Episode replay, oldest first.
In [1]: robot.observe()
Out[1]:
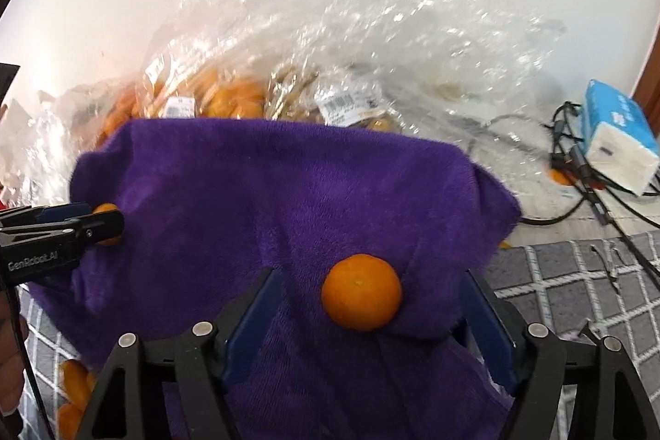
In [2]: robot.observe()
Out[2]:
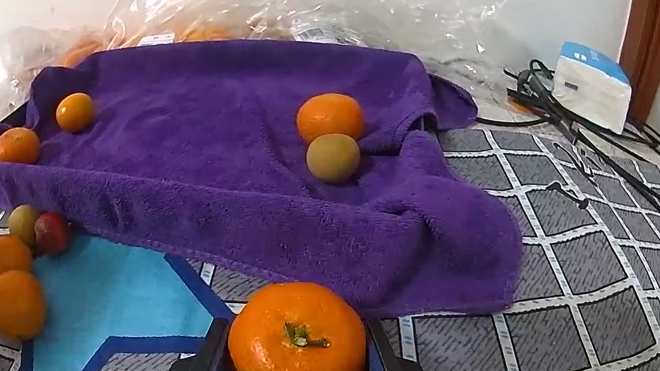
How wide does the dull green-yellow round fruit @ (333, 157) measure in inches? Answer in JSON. {"estimate_in": 1.1}
